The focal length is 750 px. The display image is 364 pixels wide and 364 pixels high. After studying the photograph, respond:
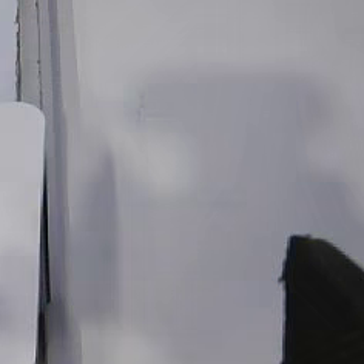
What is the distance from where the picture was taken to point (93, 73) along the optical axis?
39.3cm

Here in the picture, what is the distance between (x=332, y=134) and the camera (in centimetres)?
38.6

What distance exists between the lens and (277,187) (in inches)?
14.38

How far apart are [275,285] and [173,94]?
113mm

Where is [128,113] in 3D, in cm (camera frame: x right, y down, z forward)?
(-2.7, -3.5, 38.1)

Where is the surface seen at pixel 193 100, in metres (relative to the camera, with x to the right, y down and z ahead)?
(0.006, -0.042, 0.390)

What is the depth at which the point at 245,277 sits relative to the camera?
33.8 cm

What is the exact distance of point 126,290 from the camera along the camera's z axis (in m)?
0.329

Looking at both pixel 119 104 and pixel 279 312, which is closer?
pixel 279 312

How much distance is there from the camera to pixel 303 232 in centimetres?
35.4

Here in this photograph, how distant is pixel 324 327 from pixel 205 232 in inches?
9.56

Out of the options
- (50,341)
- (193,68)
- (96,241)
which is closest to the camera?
(50,341)

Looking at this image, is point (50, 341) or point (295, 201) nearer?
point (50, 341)

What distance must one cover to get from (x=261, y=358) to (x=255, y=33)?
0.184 metres

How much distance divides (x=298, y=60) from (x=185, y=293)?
0.151 m

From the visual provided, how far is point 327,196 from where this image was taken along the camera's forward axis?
0.365 m

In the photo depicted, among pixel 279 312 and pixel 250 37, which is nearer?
pixel 279 312

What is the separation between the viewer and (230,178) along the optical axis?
366 mm

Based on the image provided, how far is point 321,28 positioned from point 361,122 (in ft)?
0.218

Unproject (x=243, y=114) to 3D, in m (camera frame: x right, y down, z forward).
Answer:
(0.031, -0.034, 0.388)

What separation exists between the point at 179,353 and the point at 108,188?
8.4 centimetres

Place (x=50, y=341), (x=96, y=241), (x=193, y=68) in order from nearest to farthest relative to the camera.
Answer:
1. (x=50, y=341)
2. (x=96, y=241)
3. (x=193, y=68)

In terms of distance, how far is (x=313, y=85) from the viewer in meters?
0.402
